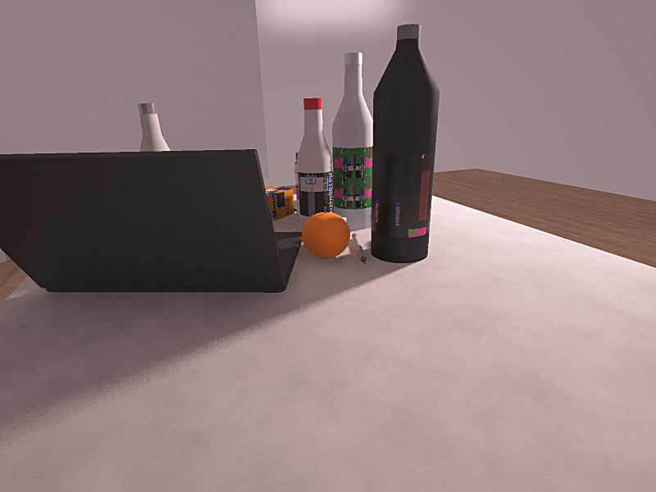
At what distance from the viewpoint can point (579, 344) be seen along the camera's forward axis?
0.350 m

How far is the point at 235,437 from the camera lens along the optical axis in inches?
10.21

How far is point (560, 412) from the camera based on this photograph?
27.4 cm

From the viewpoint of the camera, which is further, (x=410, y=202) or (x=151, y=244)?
(x=410, y=202)

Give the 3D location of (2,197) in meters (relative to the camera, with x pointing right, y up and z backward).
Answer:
(-0.318, 0.048, -0.363)

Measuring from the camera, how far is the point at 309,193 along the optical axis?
630 mm

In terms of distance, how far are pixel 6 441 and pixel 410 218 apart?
46.3cm

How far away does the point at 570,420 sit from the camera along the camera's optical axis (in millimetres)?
267

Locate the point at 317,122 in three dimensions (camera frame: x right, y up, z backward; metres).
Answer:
(-0.017, 0.201, -0.606)

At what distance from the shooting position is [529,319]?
0.394 m

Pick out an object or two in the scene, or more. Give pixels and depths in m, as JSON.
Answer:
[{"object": "laptop", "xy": [143, 222], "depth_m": 0.383}, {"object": "bottle", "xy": [353, 150], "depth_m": 0.649}]

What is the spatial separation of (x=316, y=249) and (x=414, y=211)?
0.148m

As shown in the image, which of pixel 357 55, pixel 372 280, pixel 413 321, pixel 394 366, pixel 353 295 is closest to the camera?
pixel 394 366

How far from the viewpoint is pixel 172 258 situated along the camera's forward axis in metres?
0.424

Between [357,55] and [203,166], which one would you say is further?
[357,55]

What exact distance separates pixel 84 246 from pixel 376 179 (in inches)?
14.54

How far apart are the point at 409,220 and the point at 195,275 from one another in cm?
29.2

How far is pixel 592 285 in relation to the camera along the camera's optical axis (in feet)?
1.518
